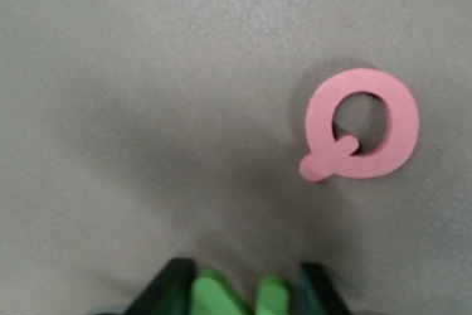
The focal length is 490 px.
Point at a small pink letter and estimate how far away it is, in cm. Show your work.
Position in the image: (331, 155)
Edge pixels: (305, 124), (418, 124)
Apparent size = 418 − 305 = 113 px
Physical size ≈ 3.3 cm
Distance = focal length × physical size ÷ apparent size = 490 × 3.3 ÷ 113 = 14.3 cm
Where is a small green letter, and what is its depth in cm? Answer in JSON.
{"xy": [217, 309], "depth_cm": 14.5}
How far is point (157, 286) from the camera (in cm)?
13.8
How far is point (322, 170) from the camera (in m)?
0.14
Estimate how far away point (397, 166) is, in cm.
14.2
